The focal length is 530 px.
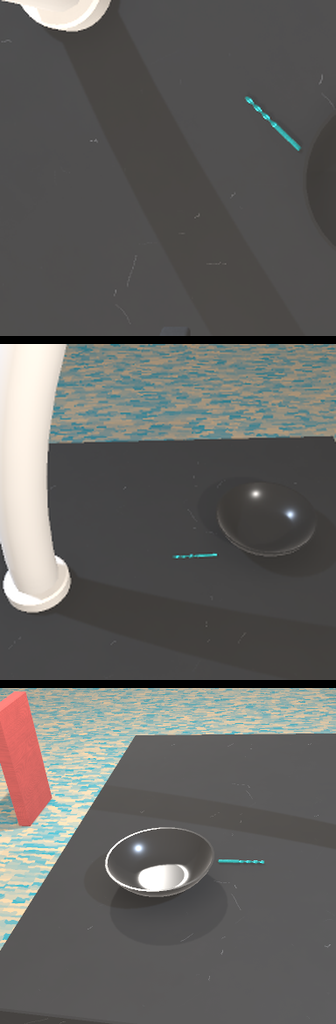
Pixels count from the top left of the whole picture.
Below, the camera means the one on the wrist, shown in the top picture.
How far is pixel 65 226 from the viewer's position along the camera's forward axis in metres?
0.566

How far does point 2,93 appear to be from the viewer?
0.575 meters

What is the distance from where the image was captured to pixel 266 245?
0.479 metres

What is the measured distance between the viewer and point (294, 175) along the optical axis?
459 millimetres

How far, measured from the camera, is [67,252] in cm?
56.9

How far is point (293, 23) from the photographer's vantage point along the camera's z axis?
44.4cm

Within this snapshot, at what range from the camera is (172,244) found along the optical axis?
0.519 meters
